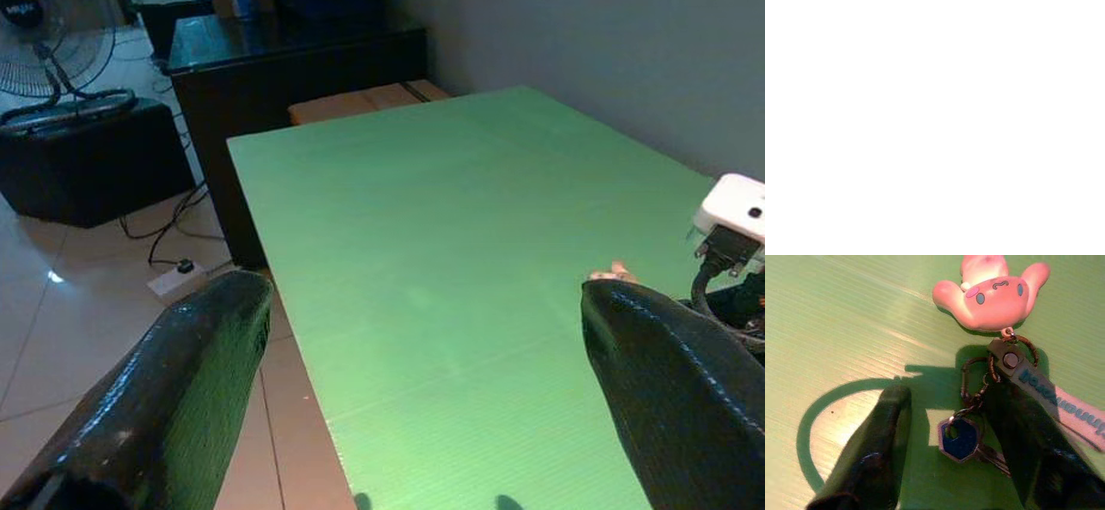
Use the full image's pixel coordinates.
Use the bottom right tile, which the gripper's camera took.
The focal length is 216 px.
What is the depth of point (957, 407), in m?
0.106
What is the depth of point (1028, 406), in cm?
7.7
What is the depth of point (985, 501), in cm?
9.6
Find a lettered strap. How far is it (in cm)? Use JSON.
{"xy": [1054, 395], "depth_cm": 10.1}
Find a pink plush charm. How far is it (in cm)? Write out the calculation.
Location: (994, 295)
Edges: (937, 282), (1034, 301)
Apparent size = √((1034 − 937)² + (301 − 282)²) = 99 px
Real size ≈ 4.5 cm
Distance = focal length × real size ÷ apparent size = 216 × 4.5 ÷ 99 = 9.8 cm
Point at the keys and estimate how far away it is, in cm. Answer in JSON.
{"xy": [963, 439], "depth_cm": 9.8}
